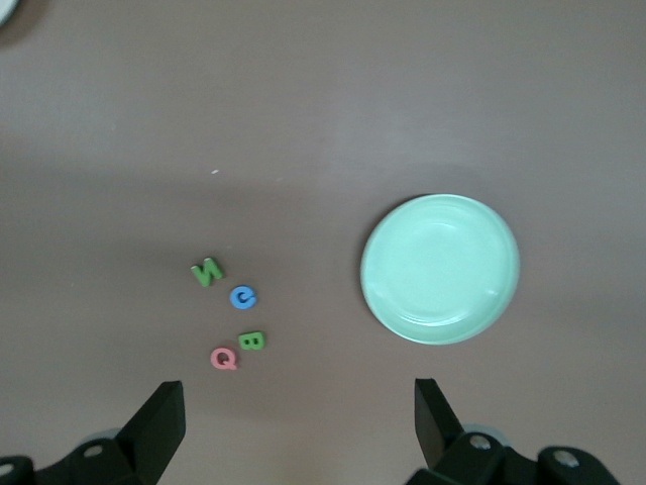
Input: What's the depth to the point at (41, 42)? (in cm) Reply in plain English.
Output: 46.1 cm from the camera.
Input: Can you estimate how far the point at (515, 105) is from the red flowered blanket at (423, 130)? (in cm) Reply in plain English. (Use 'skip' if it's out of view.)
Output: skip
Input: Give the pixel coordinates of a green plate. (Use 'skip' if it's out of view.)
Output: (439, 269)
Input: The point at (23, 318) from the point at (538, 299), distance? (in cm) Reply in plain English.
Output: Somewhere around 70.5 cm.
